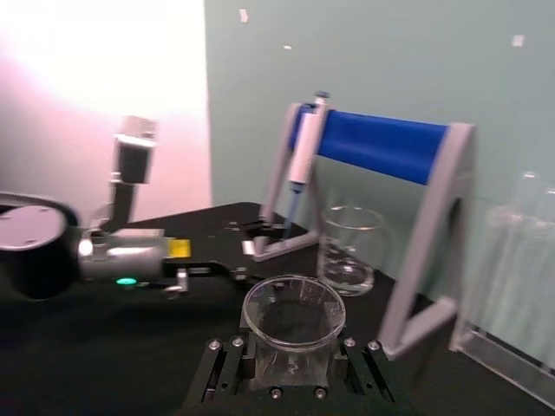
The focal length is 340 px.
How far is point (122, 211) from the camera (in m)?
0.298
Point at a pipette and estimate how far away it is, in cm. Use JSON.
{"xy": [310, 129], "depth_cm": 49.6}
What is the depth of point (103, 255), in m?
0.329
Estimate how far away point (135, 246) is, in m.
0.341
